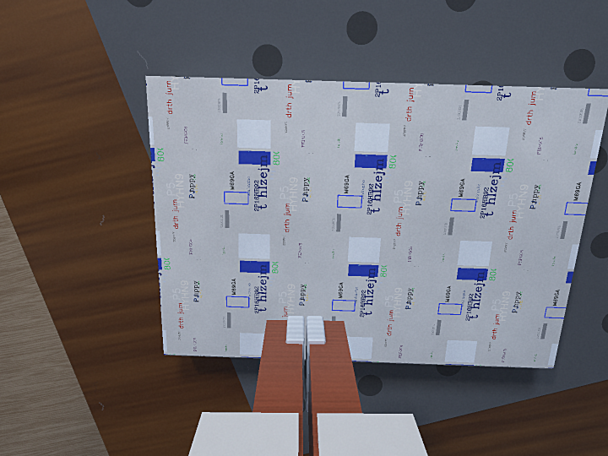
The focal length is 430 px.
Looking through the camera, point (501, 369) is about 0.250 m away.
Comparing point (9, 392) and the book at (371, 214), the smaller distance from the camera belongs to the book at (371, 214).
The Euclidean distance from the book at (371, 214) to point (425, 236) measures 0.028 m.
